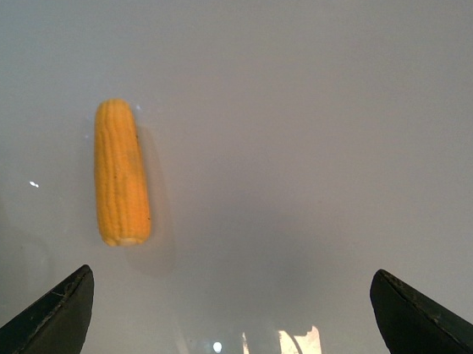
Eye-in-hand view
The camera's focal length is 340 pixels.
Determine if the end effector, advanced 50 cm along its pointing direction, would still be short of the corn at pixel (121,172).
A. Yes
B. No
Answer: B
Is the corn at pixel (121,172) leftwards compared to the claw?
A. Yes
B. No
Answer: A
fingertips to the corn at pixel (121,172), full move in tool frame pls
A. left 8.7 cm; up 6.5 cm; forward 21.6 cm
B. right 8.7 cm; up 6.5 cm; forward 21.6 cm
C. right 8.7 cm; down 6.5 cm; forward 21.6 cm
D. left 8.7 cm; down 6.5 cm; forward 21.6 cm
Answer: D
